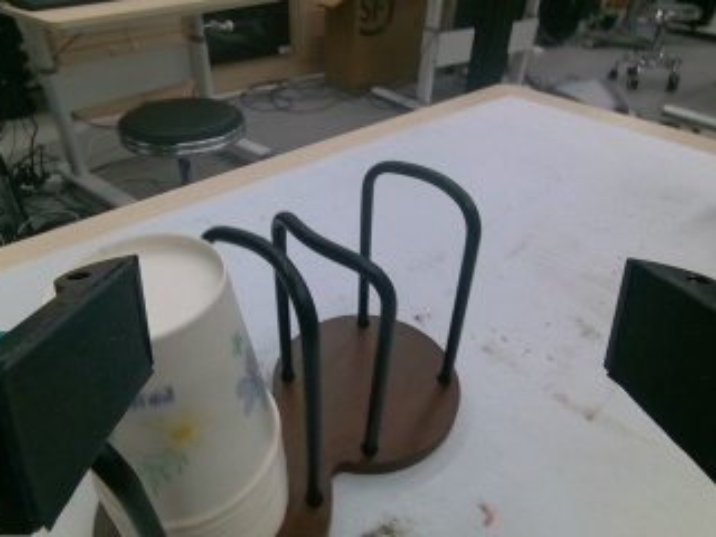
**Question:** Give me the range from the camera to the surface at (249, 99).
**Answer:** Its depth is about 2.4 m.

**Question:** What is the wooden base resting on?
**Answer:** A white tabletop

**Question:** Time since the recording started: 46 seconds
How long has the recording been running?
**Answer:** The recording has been running for 46 seconds.

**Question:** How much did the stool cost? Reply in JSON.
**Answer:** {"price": null, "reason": "can't tell from the photo"}

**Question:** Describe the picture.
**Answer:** Between two dark gripper fingers, a rack with dark metal loops on a brown wooden base holds upside-down white paper cups with a floral print on a white table, with a round stool, desks and cables behind.

